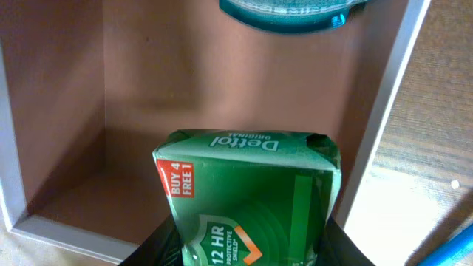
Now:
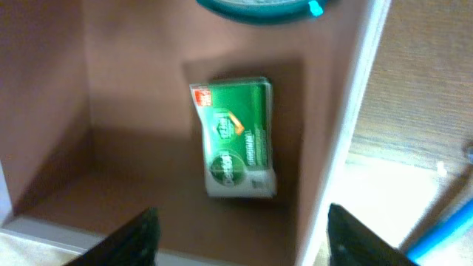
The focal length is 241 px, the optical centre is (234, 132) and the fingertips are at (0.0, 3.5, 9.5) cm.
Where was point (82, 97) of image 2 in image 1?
[97, 99]
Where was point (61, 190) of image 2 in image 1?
[71, 191]
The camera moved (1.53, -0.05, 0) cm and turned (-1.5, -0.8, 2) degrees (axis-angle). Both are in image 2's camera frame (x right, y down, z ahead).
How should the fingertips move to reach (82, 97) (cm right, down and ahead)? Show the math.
Same point in image 1: (97, 99)
Lens distortion: small
Without the rotation = (97, 99) rotated by (1.5, 0.8, -2) degrees = (100, 98)
Shift in x = 100 - 82 = 18 px
Pixels from centre = 100 - 234 = -134 px
Depth = (focal length * move right - pixels from centre * move ahead) / shift = (241 * 1.53 - (-134) * 0) / 18 = (368.73 - 0) / 18 = 368.73 / 18 = 20.5 cm
Right of the camera: about -13.1 cm
Down from the camera: about -3.0 cm
Offset = (right, down, depth) - fingertips = (-13.1, -3.0, 20.5) - (0.0, 3.5, 9.5) = (-13.1, -6.5, 11.0) cm
Between the fingers? no
